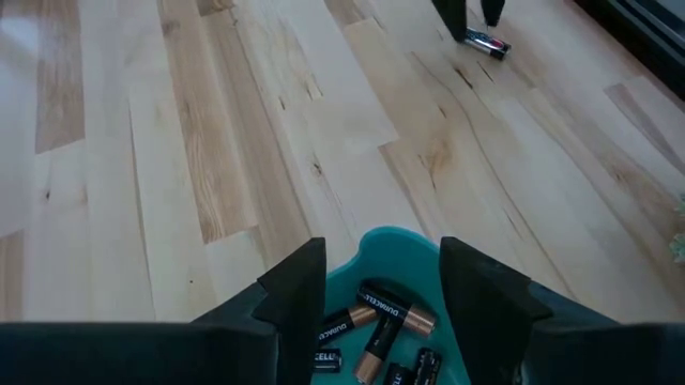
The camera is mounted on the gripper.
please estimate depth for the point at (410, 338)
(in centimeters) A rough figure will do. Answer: 22 cm
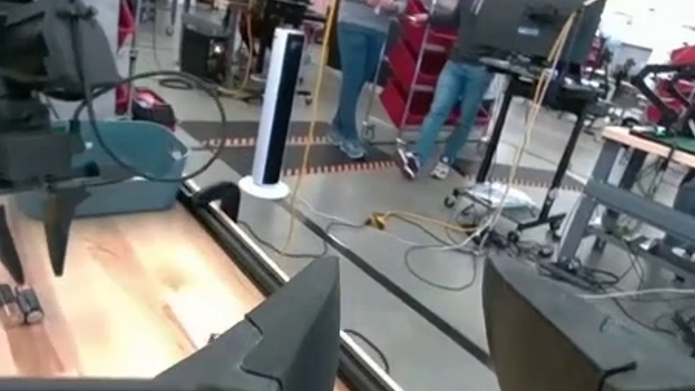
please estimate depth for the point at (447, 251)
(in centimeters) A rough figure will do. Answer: 277 cm
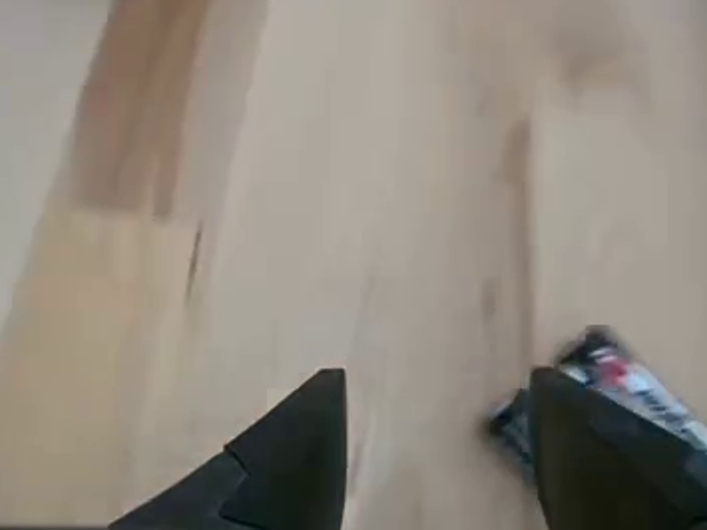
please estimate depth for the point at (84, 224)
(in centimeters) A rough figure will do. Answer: 16 cm
